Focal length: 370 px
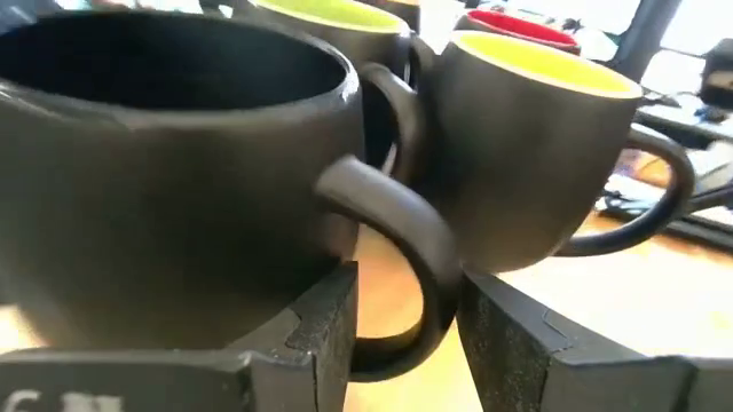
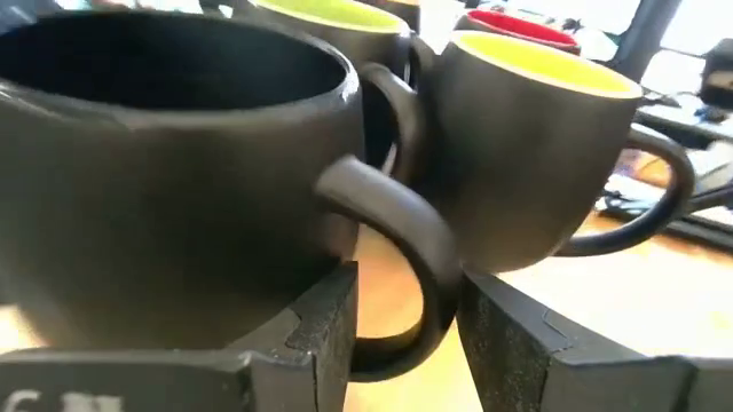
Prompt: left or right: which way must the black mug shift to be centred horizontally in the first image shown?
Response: left

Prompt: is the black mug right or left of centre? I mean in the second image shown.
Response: right

